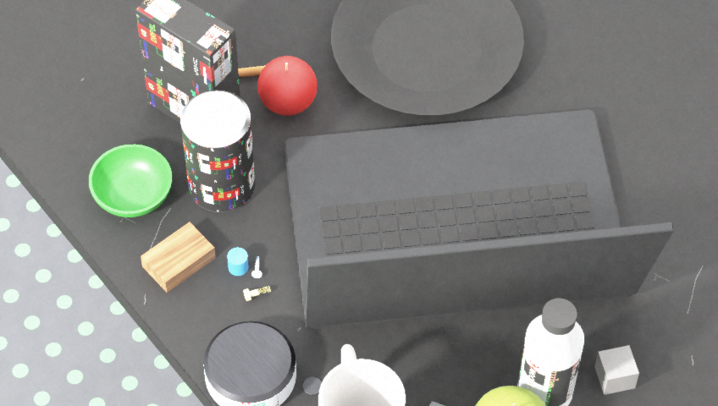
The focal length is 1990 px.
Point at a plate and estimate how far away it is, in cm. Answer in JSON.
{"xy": [428, 51], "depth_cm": 206.2}
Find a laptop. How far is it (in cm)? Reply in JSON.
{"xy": [461, 205], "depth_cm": 195.0}
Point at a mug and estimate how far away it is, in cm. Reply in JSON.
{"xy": [361, 383], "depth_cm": 177.9}
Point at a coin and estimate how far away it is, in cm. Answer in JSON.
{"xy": [312, 386], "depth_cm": 185.4}
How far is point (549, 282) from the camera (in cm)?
182.8
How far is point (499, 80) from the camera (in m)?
2.023
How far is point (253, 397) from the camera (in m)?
1.812
